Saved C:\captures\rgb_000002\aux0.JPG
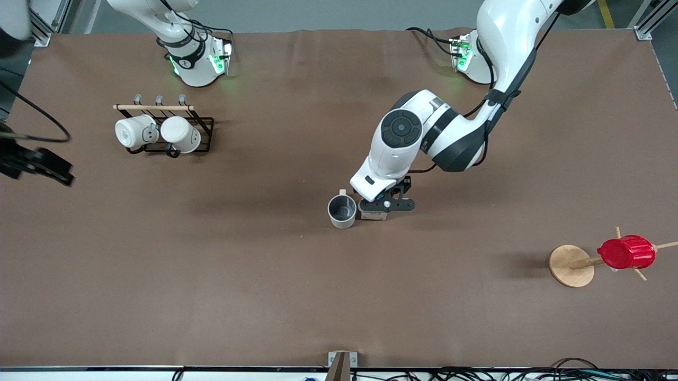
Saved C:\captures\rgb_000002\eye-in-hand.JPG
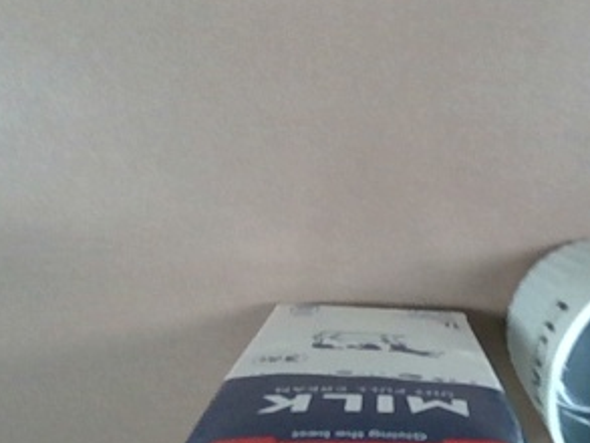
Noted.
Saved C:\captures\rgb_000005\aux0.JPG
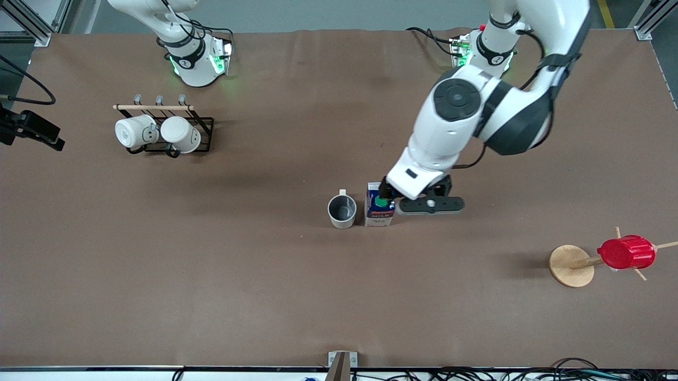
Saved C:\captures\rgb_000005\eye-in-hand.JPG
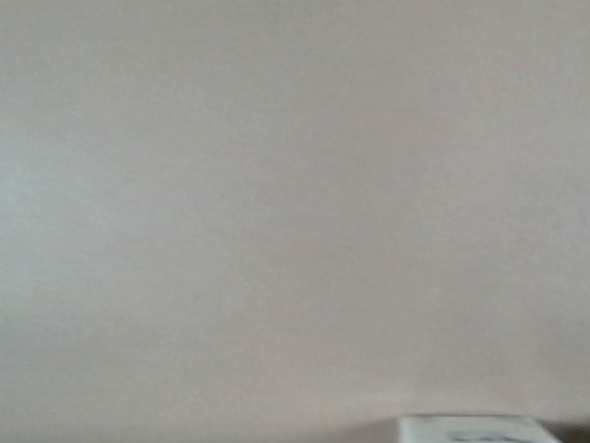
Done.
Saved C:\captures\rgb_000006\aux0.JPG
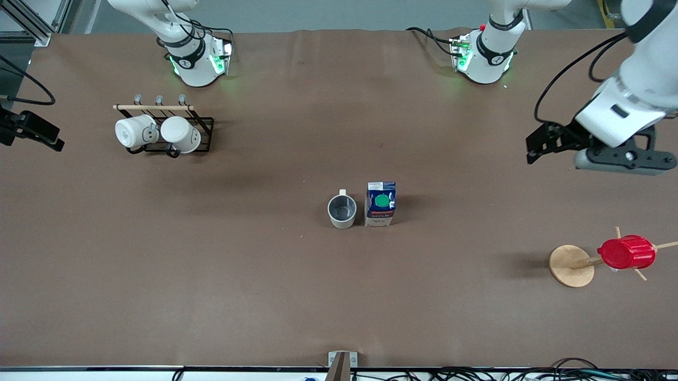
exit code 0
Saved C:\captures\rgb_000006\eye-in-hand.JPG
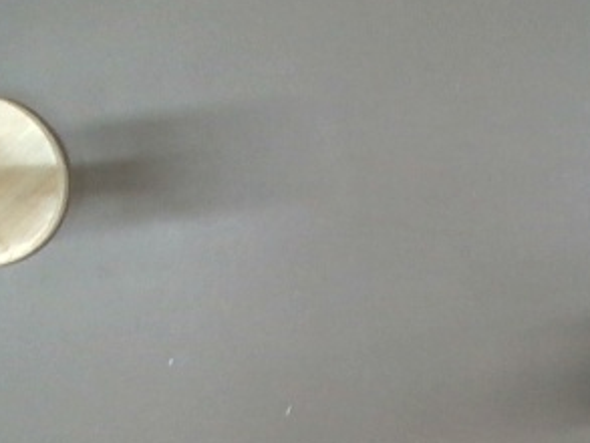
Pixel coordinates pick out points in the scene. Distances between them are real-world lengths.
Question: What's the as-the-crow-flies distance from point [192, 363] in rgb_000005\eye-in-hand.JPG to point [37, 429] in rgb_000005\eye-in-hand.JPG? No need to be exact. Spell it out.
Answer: nine centimetres

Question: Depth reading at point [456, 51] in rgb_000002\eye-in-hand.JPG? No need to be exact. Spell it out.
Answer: thirty-one centimetres

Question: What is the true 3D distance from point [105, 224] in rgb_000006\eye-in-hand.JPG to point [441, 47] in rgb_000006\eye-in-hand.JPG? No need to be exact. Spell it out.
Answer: twenty-eight centimetres

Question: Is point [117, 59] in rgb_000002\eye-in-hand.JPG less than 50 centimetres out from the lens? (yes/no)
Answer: yes

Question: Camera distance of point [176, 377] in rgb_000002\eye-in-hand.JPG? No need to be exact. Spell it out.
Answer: thirty-three centimetres

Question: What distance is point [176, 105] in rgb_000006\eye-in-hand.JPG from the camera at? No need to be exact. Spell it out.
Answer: sixty-one centimetres

